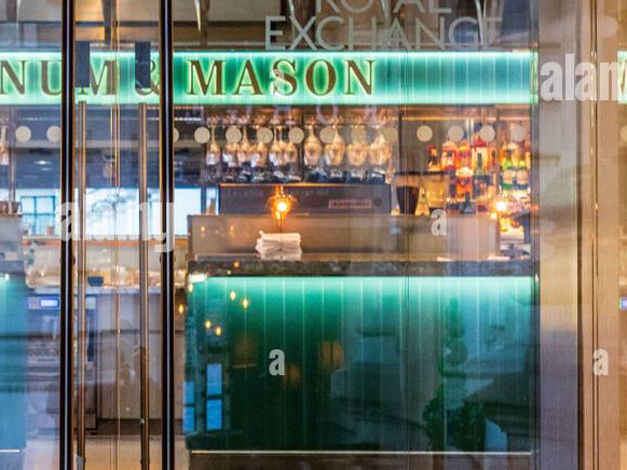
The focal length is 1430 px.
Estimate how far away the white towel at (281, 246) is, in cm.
502.3
